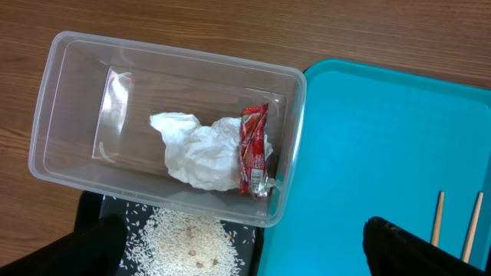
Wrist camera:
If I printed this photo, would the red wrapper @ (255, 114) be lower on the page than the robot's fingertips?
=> no
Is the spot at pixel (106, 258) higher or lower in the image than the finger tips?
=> lower
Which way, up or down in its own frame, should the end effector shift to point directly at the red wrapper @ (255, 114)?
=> down
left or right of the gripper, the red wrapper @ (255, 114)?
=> right
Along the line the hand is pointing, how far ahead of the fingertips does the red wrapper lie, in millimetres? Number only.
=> 267
